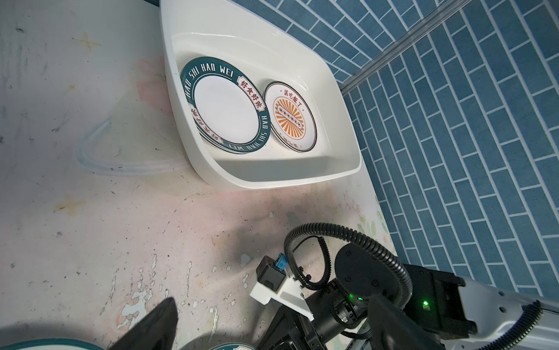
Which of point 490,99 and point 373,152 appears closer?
point 490,99

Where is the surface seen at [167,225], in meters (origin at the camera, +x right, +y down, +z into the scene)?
(-0.146, 0.049, 0.270)

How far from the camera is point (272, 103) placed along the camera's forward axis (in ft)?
1.510

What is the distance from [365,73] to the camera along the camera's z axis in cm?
77.0

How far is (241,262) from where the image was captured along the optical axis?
0.323 meters

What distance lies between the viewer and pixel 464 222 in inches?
24.72

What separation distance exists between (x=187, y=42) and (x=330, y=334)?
494 mm

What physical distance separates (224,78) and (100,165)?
24.7 centimetres

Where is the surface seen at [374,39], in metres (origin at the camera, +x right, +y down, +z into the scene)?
(0.326, -0.447, 0.633)

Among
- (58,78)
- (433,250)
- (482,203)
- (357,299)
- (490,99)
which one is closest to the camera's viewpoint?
(357,299)

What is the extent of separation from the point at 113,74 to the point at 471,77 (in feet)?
2.862

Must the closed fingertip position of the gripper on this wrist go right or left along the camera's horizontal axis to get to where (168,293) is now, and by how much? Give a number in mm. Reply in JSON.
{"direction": "left", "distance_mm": 134}

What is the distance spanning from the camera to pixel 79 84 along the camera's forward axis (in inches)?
9.94

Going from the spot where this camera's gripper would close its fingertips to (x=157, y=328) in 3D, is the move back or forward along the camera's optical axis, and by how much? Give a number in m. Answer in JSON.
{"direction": "back", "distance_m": 0.018}

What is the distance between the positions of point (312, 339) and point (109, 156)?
0.341m

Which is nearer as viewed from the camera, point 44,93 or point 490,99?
point 44,93

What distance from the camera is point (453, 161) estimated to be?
0.630 meters

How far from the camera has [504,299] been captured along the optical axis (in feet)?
0.728

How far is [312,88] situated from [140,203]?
52.3 cm

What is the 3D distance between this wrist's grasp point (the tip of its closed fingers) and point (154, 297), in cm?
21.9

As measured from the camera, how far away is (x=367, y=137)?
0.812 meters

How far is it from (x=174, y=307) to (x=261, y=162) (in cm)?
33.3

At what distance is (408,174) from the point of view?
0.724 metres

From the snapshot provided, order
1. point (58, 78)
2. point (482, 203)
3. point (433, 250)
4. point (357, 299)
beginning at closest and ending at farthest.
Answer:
point (357, 299) < point (58, 78) < point (482, 203) < point (433, 250)

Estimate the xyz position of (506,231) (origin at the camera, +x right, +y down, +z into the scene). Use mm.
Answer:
(670, 116, 564)

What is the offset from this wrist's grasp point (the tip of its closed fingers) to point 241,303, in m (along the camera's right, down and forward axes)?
(-0.050, 0.117, 0.210)

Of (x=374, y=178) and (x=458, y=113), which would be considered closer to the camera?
(x=458, y=113)
